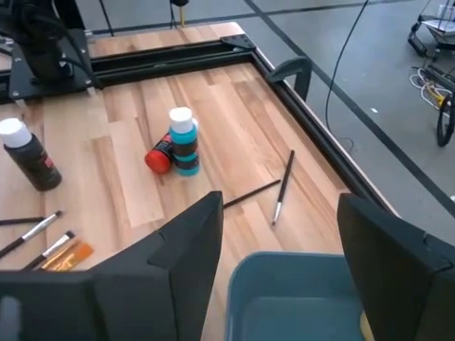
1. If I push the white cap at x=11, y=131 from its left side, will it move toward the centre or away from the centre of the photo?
toward the centre
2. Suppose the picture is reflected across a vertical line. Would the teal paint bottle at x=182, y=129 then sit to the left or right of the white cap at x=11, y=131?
left
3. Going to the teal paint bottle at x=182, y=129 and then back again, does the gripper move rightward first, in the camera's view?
no
